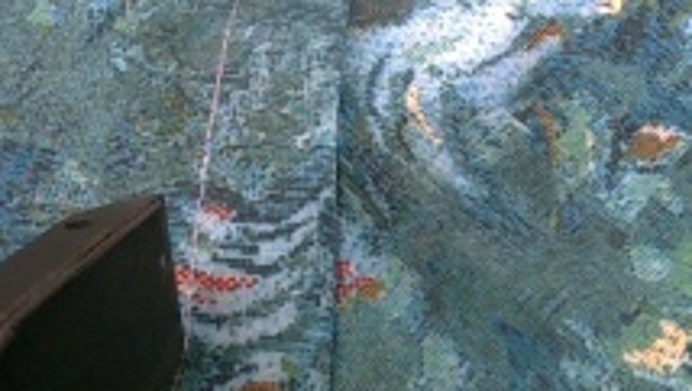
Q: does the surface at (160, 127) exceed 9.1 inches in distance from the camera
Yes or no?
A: No
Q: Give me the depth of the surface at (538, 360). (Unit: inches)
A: About 3.7 inches
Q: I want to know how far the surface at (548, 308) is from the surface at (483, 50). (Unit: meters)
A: About 0.046 meters
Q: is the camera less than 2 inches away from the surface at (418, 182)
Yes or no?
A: No
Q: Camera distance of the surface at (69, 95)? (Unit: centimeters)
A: About 11.0 centimeters
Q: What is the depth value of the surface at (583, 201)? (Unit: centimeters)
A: About 10.3 centimeters
